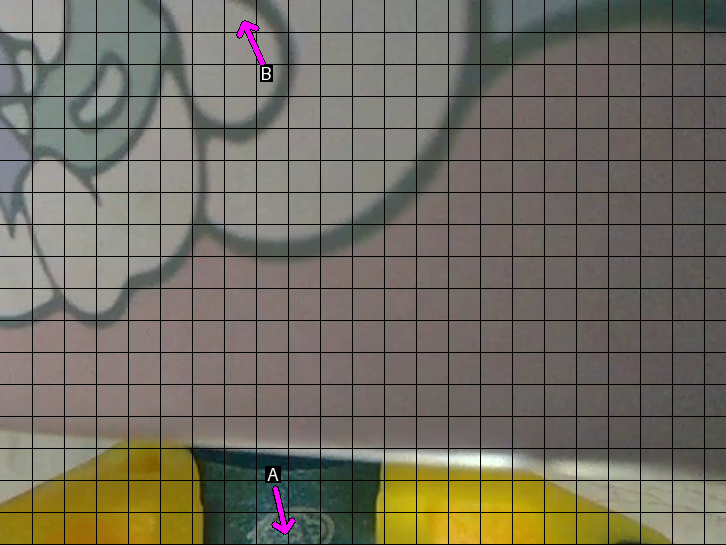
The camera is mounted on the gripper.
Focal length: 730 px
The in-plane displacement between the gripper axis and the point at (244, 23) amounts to 0 cm left and 6 cm up.
